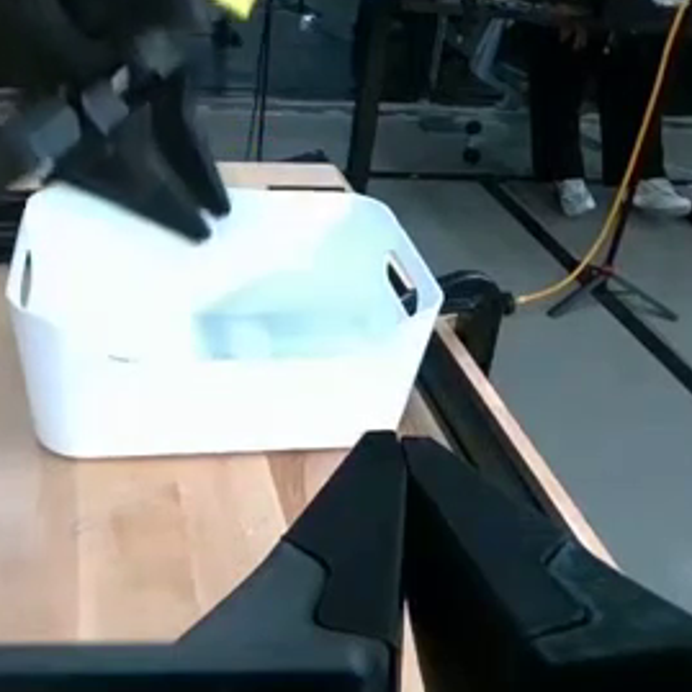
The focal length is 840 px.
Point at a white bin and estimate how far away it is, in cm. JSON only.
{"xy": [299, 325], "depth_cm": 49.8}
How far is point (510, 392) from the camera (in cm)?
203.7
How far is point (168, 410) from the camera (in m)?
0.375
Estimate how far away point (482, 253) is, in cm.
268.4
